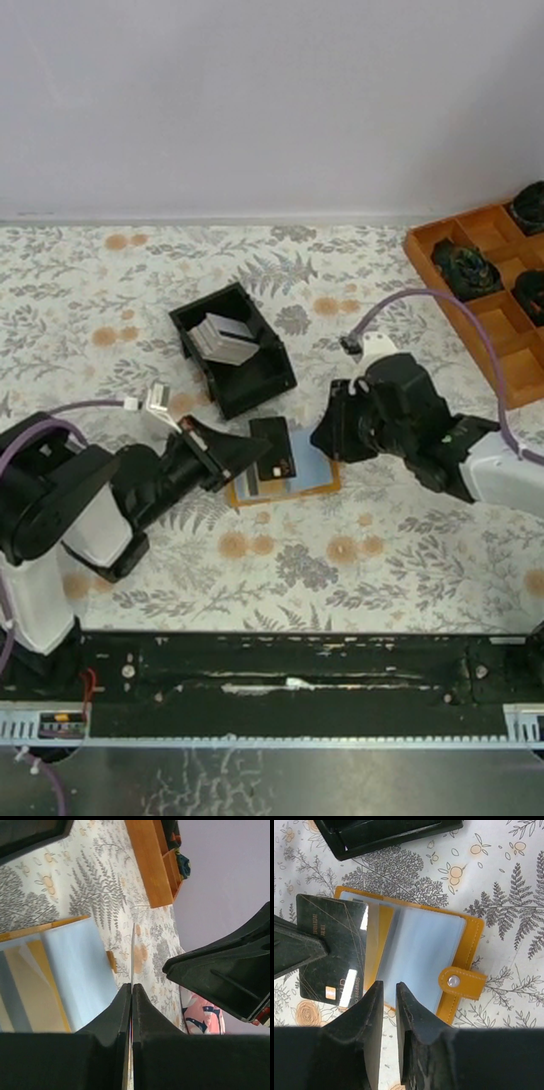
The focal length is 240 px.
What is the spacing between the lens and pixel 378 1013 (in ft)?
0.353

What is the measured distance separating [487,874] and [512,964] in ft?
0.255

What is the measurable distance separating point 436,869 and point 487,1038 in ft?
0.696

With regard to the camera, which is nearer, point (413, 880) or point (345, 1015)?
point (345, 1015)

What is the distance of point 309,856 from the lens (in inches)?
11.09

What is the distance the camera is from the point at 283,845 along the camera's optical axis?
29.8cm

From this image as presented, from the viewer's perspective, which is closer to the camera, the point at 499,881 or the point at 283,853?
the point at 499,881

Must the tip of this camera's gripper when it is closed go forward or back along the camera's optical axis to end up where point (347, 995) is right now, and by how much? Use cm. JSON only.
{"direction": "forward", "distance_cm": 3.2}

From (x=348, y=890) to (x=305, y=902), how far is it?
94 millimetres

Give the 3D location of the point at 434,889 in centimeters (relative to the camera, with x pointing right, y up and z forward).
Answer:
(2.3, 6.0, 22.7)

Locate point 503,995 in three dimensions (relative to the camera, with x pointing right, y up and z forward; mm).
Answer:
(77, -34, 205)

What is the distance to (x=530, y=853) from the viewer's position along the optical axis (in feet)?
0.653

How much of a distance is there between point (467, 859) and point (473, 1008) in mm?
130

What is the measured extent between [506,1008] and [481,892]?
0.326ft

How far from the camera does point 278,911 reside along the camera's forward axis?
30.1cm

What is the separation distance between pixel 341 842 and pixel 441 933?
0.123 metres

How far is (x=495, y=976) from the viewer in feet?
0.682

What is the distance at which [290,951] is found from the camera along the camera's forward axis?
0.174 meters

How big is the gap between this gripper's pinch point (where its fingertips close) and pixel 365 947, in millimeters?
35

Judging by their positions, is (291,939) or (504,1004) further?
(504,1004)

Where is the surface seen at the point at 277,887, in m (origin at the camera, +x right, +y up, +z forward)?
(-0.171, 0.088, 0.302)

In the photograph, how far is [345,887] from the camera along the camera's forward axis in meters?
0.257

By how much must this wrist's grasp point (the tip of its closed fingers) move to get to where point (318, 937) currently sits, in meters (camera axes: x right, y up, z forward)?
(-0.054, 0.033, 0.026)

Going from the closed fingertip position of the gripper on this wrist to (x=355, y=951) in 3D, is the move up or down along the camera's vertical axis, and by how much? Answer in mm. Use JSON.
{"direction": "up", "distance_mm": 22}

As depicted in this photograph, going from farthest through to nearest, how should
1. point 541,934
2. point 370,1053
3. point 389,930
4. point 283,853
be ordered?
point 283,853
point 389,930
point 541,934
point 370,1053

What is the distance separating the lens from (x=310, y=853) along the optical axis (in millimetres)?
281

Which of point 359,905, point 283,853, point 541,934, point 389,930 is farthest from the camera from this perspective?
point 283,853
